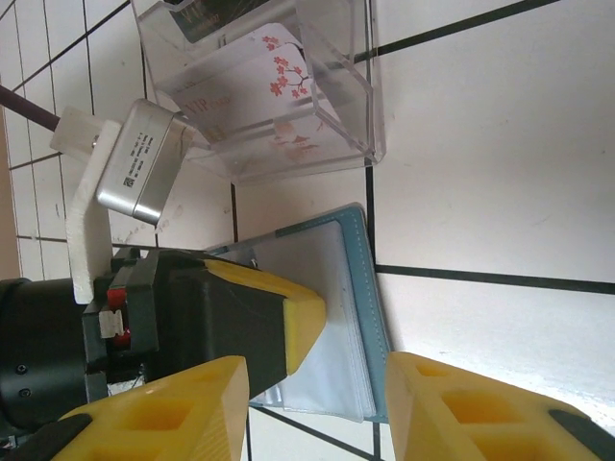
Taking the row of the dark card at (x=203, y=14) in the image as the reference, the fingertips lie below it.
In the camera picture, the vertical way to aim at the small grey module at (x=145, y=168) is up.
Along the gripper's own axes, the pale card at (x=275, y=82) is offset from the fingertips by 1.6 centimetres left, 5.9 centimetres up and 10.5 centimetres forward.
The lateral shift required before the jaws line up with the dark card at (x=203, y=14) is 5.3 centimetres left.
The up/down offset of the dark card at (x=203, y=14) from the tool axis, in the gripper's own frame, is 8.6 centimetres up.
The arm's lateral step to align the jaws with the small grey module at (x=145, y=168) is 6.0 centimetres left.
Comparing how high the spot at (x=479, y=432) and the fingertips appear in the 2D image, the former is lower.
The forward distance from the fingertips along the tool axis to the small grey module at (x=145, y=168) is 6.2 centimetres.
